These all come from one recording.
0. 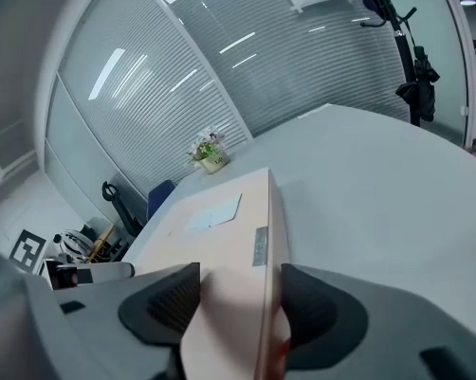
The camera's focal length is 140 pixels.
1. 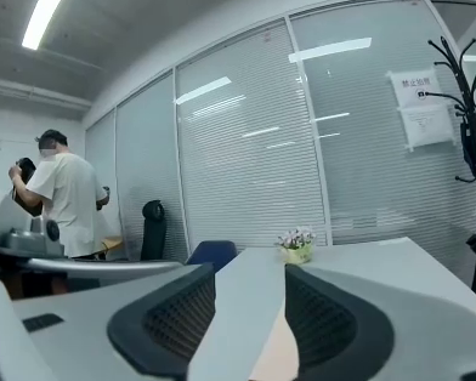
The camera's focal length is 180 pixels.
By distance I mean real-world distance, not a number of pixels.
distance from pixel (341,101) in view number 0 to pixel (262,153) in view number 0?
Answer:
I'd say 55.9 centimetres.
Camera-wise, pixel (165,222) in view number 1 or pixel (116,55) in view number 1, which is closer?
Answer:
Closer: pixel (165,222) in view number 1
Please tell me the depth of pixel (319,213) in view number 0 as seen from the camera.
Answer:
18.4 centimetres or so.
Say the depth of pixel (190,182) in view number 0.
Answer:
Looks like 75.2 centimetres.
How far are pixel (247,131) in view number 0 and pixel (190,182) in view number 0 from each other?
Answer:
~41.3 centimetres
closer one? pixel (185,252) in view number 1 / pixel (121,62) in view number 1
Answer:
Going with pixel (185,252) in view number 1.
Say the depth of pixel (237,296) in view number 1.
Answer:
I'd say 65.0 centimetres.
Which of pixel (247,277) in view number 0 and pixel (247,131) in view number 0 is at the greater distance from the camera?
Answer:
Pixel (247,131) in view number 0 is further.
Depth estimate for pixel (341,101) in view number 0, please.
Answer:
57.5 centimetres.
